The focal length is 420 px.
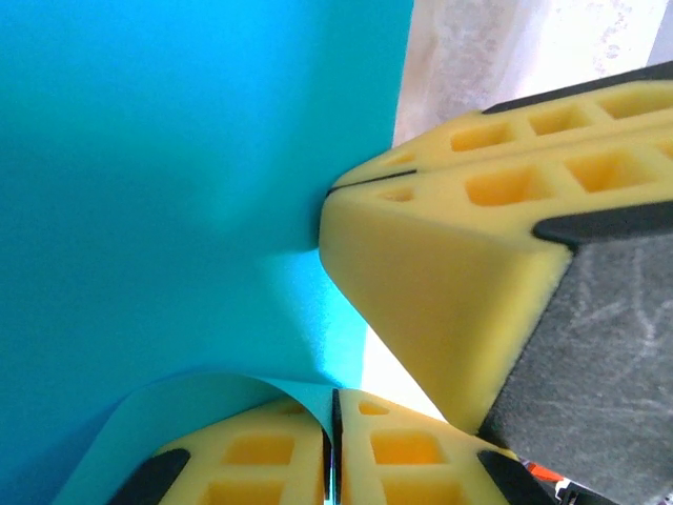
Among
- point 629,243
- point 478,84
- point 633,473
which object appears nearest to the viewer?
point 629,243

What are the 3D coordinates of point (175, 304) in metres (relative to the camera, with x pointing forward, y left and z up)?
(0.061, 0.023, -0.007)

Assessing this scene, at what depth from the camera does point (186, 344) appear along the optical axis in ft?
0.210

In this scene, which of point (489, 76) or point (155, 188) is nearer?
point (155, 188)

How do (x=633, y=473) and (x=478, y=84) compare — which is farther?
(x=478, y=84)

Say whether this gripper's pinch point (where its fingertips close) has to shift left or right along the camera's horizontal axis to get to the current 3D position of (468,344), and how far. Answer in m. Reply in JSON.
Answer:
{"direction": "right", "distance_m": 0.017}

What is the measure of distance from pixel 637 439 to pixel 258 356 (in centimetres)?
6.0

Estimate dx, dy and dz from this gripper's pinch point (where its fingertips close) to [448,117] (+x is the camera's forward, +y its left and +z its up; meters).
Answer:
(0.009, -0.029, 0.069)

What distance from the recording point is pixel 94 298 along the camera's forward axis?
0.170 feet

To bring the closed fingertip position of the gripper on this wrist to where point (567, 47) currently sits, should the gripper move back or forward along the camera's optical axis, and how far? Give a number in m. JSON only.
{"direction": "forward", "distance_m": 0.067}

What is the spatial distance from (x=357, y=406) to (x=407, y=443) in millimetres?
12

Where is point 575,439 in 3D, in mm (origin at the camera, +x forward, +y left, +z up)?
(59, -35, -26)

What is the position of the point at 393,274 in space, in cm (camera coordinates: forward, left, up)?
(6.1, -1.0, -0.3)

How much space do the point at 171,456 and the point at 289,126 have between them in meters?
0.053

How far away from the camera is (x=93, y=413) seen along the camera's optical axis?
56 millimetres

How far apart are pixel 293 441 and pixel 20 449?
0.038 m

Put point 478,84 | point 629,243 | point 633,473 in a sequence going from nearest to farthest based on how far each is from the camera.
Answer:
point 629,243 < point 633,473 < point 478,84

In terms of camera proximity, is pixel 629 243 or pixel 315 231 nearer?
pixel 629 243

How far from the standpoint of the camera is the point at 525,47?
12.6 centimetres

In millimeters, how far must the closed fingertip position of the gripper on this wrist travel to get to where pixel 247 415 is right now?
25

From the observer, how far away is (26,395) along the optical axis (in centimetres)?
5.0

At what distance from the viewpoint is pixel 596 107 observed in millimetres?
67

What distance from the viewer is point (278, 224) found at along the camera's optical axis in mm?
69

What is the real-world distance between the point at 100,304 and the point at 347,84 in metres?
0.050

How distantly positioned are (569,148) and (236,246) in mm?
51

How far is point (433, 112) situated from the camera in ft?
0.316

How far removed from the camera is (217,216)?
61mm
